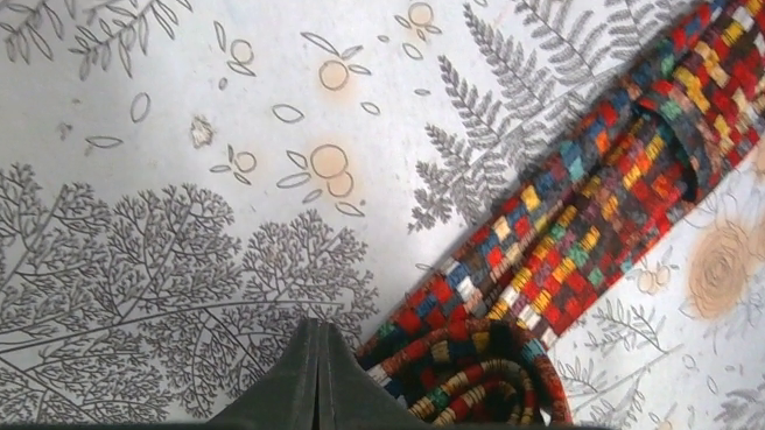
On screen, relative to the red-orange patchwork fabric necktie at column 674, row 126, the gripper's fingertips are lower.
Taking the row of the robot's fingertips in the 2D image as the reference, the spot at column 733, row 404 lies below it.
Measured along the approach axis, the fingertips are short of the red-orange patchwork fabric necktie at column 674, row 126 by 7.0 cm.
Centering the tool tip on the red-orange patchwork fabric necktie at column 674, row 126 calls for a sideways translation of 12.4 cm to the right.
